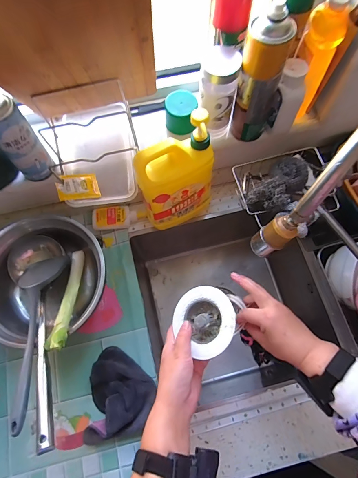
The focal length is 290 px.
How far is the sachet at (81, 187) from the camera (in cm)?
57.0
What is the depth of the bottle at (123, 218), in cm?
70.0
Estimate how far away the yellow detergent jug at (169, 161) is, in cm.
57.8
